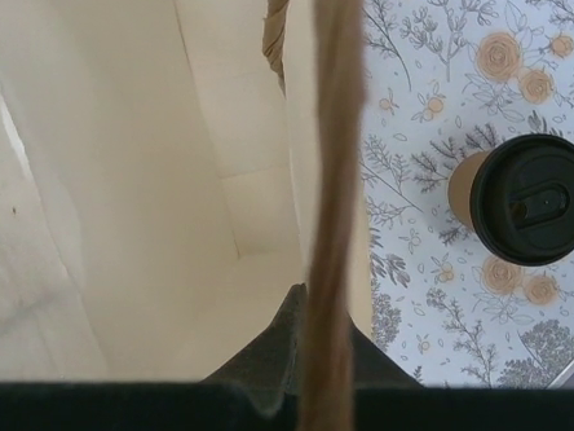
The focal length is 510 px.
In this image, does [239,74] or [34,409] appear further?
[239,74]

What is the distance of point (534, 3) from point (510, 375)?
0.323m

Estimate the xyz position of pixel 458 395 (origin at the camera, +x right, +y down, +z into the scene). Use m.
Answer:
(0.011, 0.012, 0.033)

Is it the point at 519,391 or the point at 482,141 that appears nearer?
the point at 519,391

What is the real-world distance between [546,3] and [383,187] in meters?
0.201

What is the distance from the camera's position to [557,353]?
1.465 feet

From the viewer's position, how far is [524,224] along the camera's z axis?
0.322m

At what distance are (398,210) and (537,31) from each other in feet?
0.609

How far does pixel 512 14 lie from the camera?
404 millimetres

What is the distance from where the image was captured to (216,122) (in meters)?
0.405

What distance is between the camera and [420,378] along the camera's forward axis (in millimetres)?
442

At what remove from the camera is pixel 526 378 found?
44.8 centimetres

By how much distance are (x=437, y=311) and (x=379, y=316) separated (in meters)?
0.052

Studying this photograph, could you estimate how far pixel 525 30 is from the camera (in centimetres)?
40.7

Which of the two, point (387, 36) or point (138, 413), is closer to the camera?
point (138, 413)

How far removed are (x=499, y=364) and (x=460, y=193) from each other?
185mm

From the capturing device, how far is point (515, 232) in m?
0.316

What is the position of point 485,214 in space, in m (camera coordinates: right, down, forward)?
(0.132, -0.001, 0.330)

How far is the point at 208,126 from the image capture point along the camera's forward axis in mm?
405

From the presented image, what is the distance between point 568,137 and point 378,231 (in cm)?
18.3

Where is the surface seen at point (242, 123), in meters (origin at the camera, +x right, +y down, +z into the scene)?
(-0.035, -0.072, 0.408)
